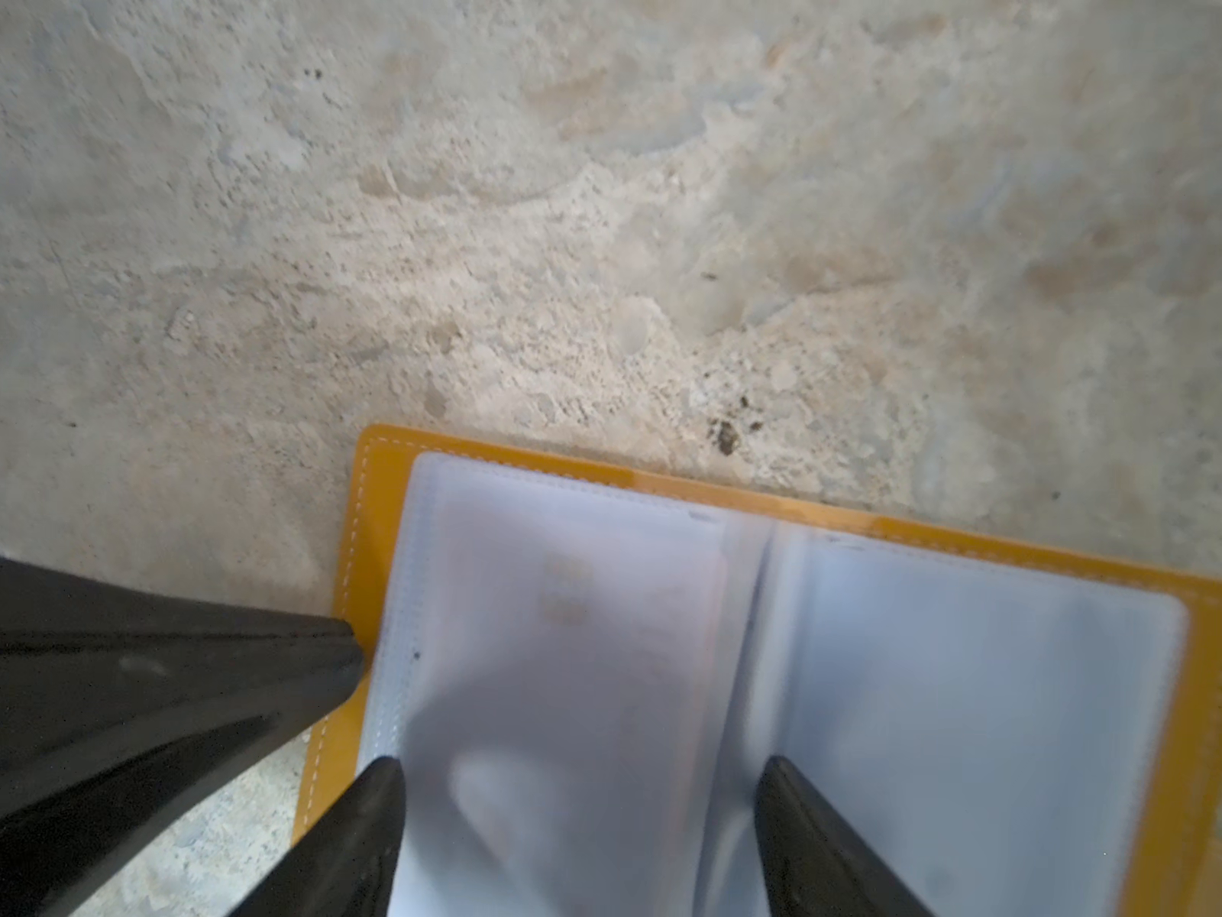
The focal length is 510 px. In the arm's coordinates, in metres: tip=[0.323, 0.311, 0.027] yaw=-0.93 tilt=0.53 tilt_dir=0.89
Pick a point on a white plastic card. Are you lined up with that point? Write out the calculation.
White plastic card: at (619, 644)
Going straight down, the gripper lands at: (566, 781)
Offset right in the picture ~ 0.010 m
Offset up in the picture ~ 0.024 m
Picture right, in the arm's axes = (cos(yaw), sin(yaw)) = (cos(-0.93), sin(-0.93)) = (0.598, -0.802)
Picture up, in the arm's axes = (-sin(yaw), cos(yaw)) = (0.802, 0.598)
Move = offset right * picture right + offset up * picture up = 0.010 * (0.598, -0.802) + 0.024 * (0.802, 0.598) = (0.025, 0.006) m
Goal = tip + move = (0.323, 0.311) + (0.025, 0.006) = (0.348, 0.317) m
Distance to move = sqrt(0.025**2 + 0.006**2) = 0.026 m
Lined up (within 0.02 m)? 0.026 >= 0.02, so no
